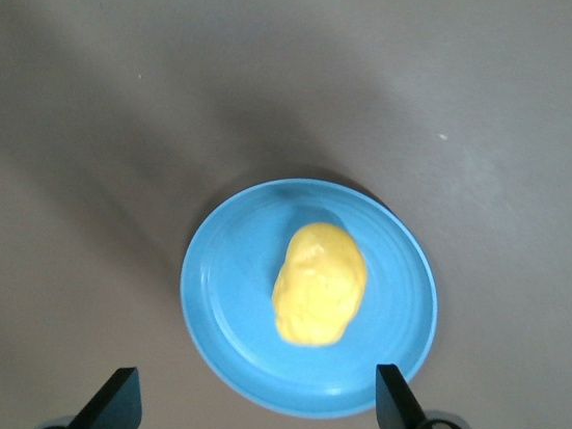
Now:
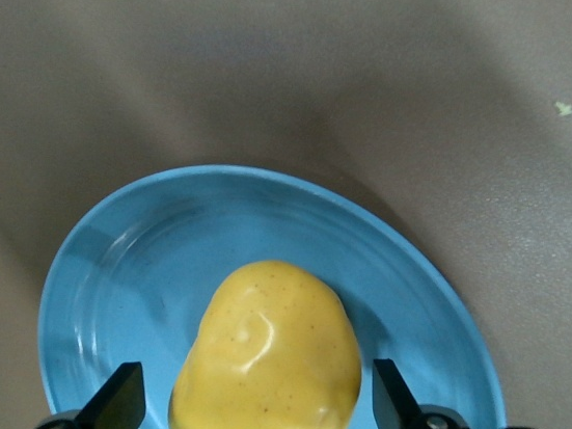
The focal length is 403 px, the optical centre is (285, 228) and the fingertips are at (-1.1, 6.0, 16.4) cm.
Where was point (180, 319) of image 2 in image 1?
[259, 267]
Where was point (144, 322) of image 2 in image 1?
[237, 273]
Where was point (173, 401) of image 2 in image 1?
[276, 296]
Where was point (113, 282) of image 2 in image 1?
[218, 252]
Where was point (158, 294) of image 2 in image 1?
[245, 255]
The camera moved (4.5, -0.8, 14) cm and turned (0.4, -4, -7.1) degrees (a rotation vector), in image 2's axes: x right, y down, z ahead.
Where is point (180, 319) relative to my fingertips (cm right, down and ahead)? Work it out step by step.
In image 1: (259, 267)
Lens distortion: small
Without the rotation = (259, 267) rotated by (-0.4, 4, 7.1) degrees = (282, 268)
Parallax in x = 282 - 180 = 102 px
Pixels from centre = 282 - 285 = -3 px
Depth = (focal length * move right - pixels from centre * move ahead) / parallax = (403 * 4.5 - (-3) * 14) / 102 = (1813.5 - (-42)) / 102 = 1855.5 / 102 = 18.2 cm
Right of the camera = (x - centre x) * depth / focal length = (180 - 285) * 18.2 / 403 = -4.7 cm
Down from the camera = (y - centre y) * depth / focal length = (319 - 228) * 18.2 / 403 = 4.1 cm
Offset = (right, down, depth) - fingertips = (-4.7, 4.1, 18.2) - (-1.1, 6.0, 16.4) = (-3.6, -1.9, 1.8) cm
Is that point where the fingertips would close? no
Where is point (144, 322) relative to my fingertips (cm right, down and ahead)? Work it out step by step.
In image 1: (237, 273)
Lens distortion: small
Without the rotation = (237, 273) rotated by (-0.4, 4, 7.1) degrees = (260, 271)
Parallax in x = 260 - 144 = 116 px
Pixels from centre = 260 - 285 = -25 px
Depth = (focal length * move right - pixels from centre * move ahead) / parallax = (403 * 4.5 - (-25) * 14) / 116 = (1813.5 - (-350)) / 116 = 2163.5 / 116 = 18.7 cm
Right of the camera = (x - centre x) * depth / focal length = (144 - 285) * 18.7 / 403 = -6.5 cm
Down from the camera = (y - centre y) * depth / focal length = (322 - 228) * 18.7 / 403 = 4.4 cm
Offset = (right, down, depth) - fingertips = (-6.5, 4.4, 18.7) - (-1.1, 6.0, 16.4) = (-5.4, -1.6, 2.3) cm
Is that point where the fingertips would close? no
